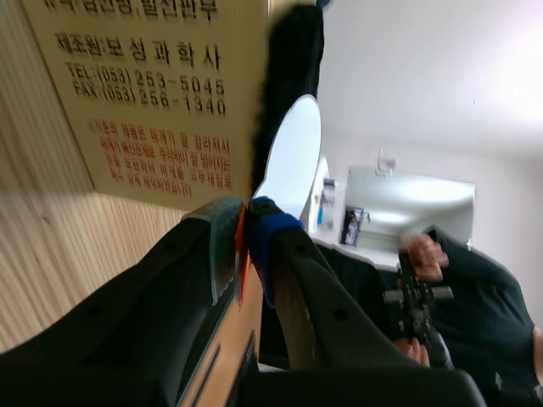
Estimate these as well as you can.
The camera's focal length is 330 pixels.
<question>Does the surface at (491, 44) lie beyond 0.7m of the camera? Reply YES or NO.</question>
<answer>YES</answer>
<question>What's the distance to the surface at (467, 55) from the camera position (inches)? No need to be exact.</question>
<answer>57in</answer>
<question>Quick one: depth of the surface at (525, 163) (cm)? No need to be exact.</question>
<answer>239cm</answer>
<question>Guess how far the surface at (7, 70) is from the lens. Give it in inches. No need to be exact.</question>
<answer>5in</answer>
